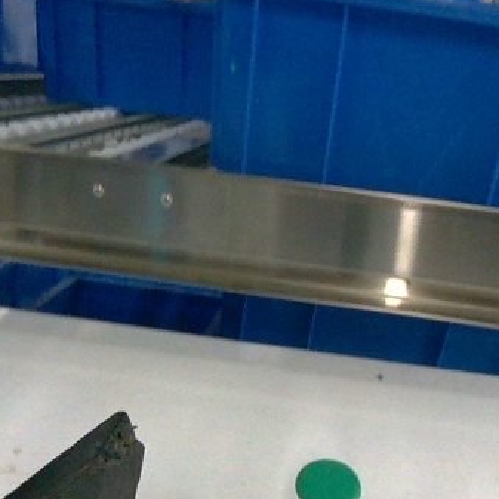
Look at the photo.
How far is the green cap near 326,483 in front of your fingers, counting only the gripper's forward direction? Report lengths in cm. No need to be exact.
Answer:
approx. 17 cm
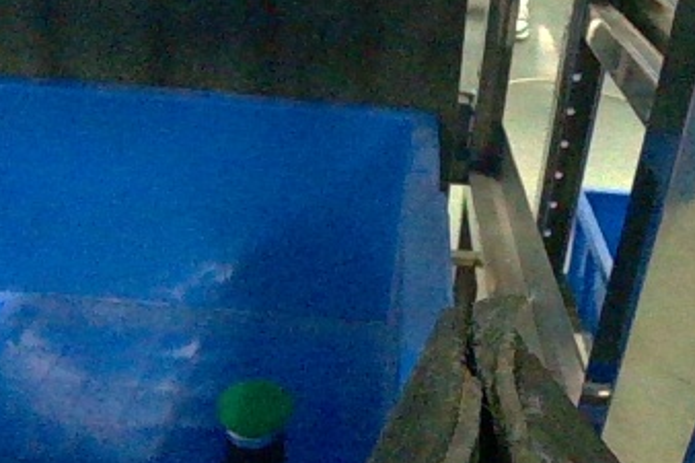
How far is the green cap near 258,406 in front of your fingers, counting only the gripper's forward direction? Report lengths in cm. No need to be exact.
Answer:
approx. 21 cm
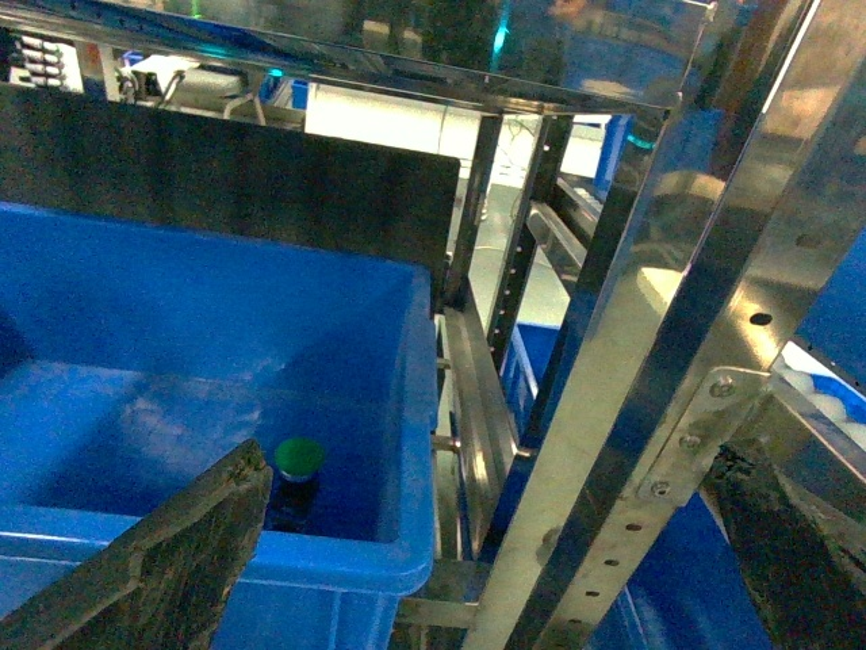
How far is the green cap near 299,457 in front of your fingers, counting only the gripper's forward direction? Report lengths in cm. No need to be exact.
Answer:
approx. 23 cm
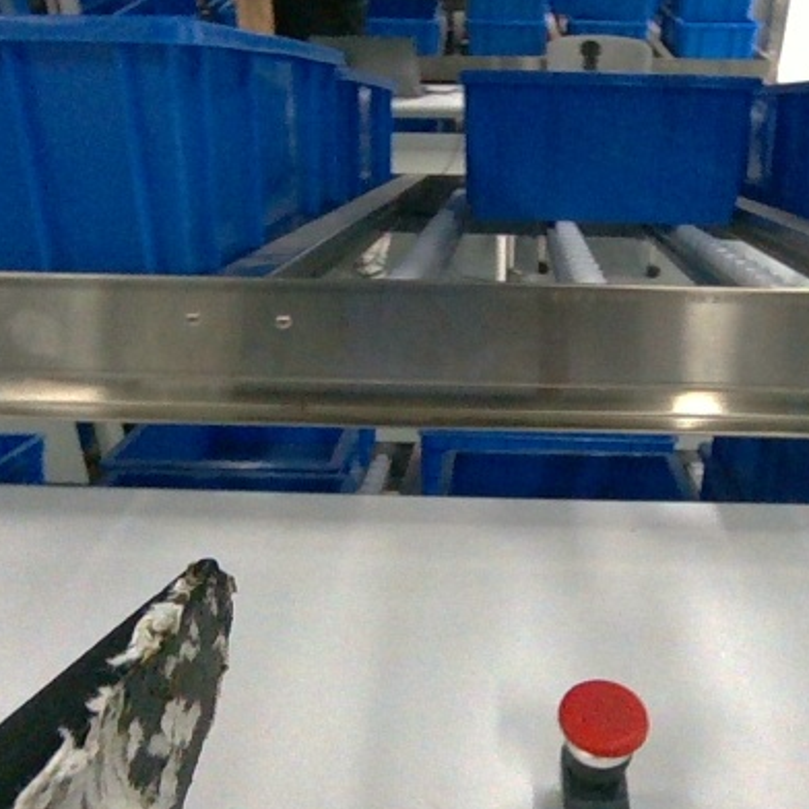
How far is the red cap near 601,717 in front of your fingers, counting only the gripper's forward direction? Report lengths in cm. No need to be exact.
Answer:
approx. 16 cm
